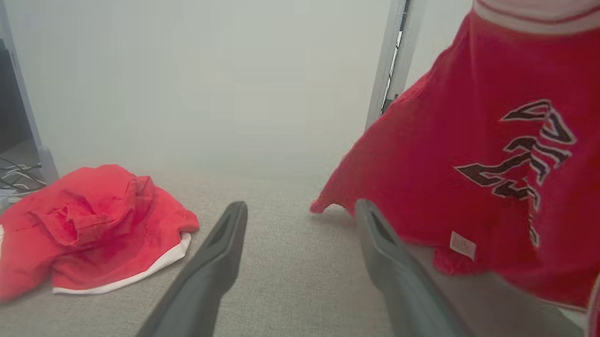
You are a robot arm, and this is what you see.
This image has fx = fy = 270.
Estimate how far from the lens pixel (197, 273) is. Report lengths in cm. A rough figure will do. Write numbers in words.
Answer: seven centimetres
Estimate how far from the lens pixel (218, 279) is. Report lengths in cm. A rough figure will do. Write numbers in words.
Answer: seven centimetres
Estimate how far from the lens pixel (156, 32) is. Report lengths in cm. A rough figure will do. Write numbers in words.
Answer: sixty-six centimetres
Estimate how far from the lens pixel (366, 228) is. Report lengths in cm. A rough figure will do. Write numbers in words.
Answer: nine centimetres
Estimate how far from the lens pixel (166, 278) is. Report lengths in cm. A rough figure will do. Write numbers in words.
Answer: twenty-four centimetres
